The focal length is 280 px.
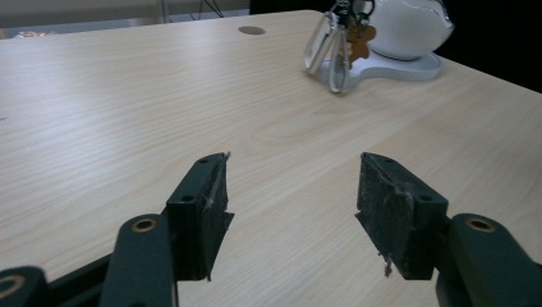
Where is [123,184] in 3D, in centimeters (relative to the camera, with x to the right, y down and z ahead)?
(-10.3, 2.2, 19.2)

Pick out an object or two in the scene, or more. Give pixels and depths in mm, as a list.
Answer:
- white stand [409,63]: 415 mm

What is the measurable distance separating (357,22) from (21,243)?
0.350m

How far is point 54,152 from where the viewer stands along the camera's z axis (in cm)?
20.7

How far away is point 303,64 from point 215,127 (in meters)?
0.201

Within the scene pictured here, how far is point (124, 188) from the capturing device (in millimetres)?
190

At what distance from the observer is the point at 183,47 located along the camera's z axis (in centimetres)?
39.4

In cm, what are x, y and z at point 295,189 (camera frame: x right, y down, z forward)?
(1.9, 2.7, 20.9)

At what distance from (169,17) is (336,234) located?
168.8cm

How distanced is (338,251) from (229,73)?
25.5 centimetres

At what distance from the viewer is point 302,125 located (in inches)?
10.91

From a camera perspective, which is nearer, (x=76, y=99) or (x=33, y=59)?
(x=76, y=99)

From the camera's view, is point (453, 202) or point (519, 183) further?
point (519, 183)

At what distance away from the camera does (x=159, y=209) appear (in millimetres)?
181

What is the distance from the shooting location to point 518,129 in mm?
326

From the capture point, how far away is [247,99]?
0.995 feet

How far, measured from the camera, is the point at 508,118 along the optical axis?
34.6cm

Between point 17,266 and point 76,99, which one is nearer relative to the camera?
point 17,266
